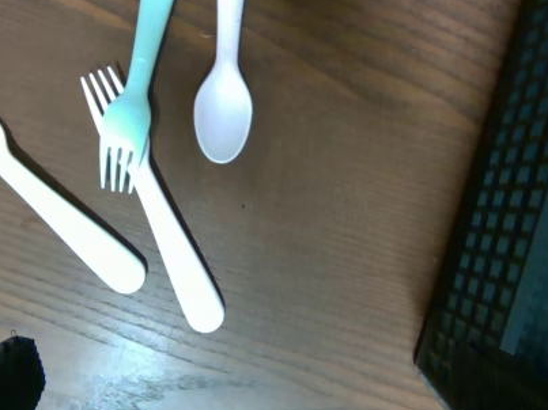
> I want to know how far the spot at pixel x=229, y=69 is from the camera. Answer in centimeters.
24.9 centimeters
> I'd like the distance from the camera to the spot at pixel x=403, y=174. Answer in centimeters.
27.7 centimeters
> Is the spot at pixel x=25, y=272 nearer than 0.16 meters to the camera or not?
no
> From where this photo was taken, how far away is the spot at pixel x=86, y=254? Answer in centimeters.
24.5 centimeters
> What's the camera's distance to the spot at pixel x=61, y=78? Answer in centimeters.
24.4 centimeters
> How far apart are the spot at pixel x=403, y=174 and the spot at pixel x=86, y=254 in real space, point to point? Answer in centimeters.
19.4 centimeters
